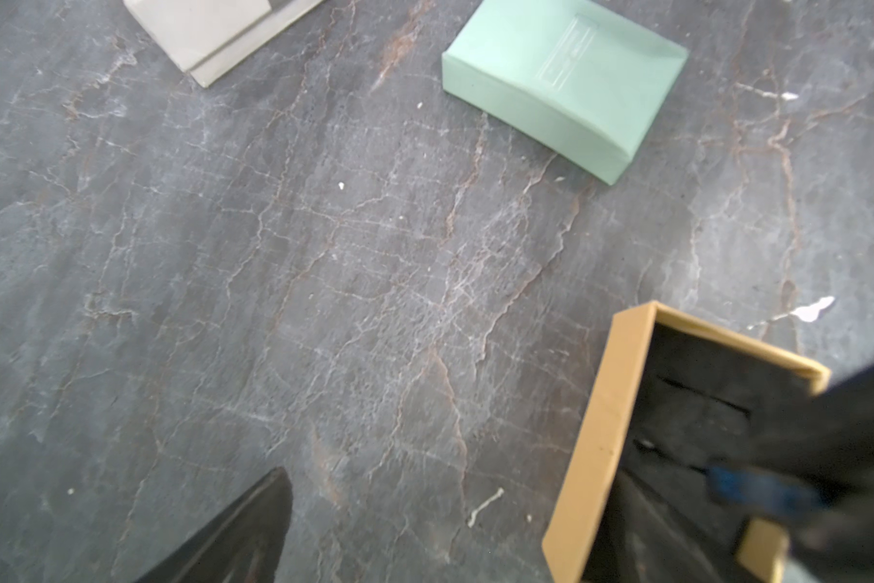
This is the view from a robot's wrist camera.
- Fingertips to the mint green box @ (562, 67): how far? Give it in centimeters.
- Approx. 13.9 cm.
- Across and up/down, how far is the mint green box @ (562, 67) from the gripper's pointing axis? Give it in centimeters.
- Right by 4.2 cm and up by 10.3 cm.
